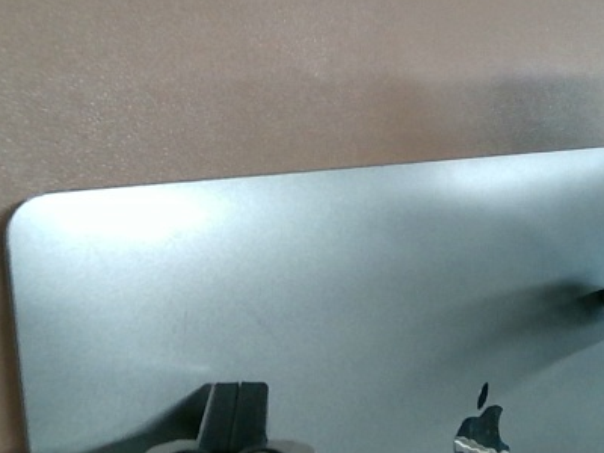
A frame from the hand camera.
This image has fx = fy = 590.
Which has the larger depth value, the spot at (595, 50) or the spot at (82, 139)?
the spot at (595, 50)
what is distance between the spot at (571, 210) and the spot at (117, 216)
0.212 metres
Estimate the distance from the camera to the spot at (263, 163).
0.182 metres
the depth at the spot at (154, 408)?
0.156 metres
In this picture, how far from the camera is the spot at (117, 216)?
0.151 metres
